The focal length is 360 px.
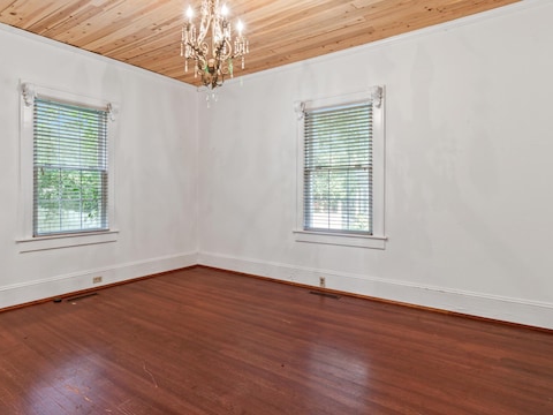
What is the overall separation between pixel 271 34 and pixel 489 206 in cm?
294

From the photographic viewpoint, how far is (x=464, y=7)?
12.1ft

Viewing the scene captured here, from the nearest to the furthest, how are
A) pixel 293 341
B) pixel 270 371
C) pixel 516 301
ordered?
pixel 270 371 → pixel 293 341 → pixel 516 301

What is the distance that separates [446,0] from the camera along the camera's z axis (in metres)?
3.53

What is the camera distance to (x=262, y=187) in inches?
214

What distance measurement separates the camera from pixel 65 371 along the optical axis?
2437mm

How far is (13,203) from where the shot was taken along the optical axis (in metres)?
3.73

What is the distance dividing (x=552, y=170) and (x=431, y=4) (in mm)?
1917

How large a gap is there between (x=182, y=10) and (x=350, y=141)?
8.04 feet

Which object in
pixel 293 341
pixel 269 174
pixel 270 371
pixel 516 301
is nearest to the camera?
pixel 270 371

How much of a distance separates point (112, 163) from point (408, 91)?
383 centimetres

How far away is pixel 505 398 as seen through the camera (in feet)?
7.82

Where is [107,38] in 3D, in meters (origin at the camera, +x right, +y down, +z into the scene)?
(-1.96, -1.96, 4.04)

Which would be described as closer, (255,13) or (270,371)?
(270,371)

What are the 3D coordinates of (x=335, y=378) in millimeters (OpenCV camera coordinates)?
(399, 1174, 2526)

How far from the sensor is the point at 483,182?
3881 millimetres

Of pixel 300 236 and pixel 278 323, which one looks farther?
pixel 300 236

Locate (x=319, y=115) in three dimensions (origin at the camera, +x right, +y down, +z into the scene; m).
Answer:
(0.56, -1.22, 4.89)

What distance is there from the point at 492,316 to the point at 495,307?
0.10 meters

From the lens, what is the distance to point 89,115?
14.7ft

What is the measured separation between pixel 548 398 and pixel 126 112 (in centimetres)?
521

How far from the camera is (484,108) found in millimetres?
3870

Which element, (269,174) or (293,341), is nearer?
(293,341)
